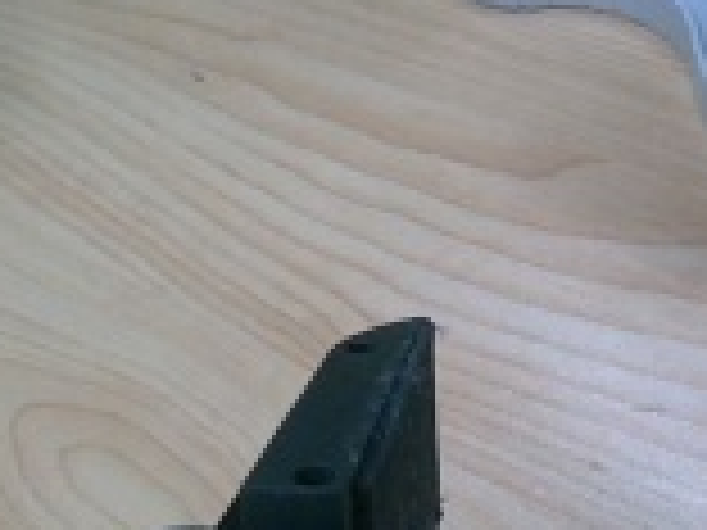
**Question:** Kindly provide the distance between the spot at pixel (160, 296) and the spot at pixel (636, 197). Give it in metres. Round it. Answer in JSON.
**Answer:** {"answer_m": 0.12}

**Question:** The spot at pixel (636, 197) — depth, in metres? Round it. Answer in JSON.
**Answer:** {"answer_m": 0.22}

**Question:** Hey, which is nearer the camera, the spot at pixel (160, 296) or the spot at pixel (11, 11)? Answer in JSON.
**Answer:** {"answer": "spot at pixel (160, 296)"}

**Question:** What's the camera's distance to the spot at pixel (586, 2), in metres? Round it. Answer in JSON.
**Answer:** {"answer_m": 0.28}

**Question:** Camera distance of the spot at pixel (215, 38), in metres? Round it. Answer in JSON.
**Answer:** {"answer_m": 0.34}

**Question:** Find which of the spot at pixel (83, 269) and the spot at pixel (568, 183) lies farther from the camera. Answer in JSON.
**Answer:** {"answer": "spot at pixel (83, 269)"}

**Question:** Give an estimate of the distance between the spot at pixel (11, 11) and the spot at pixel (568, 183). Give it in metres. Round it. Answer in JSON.
**Answer:** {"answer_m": 0.25}

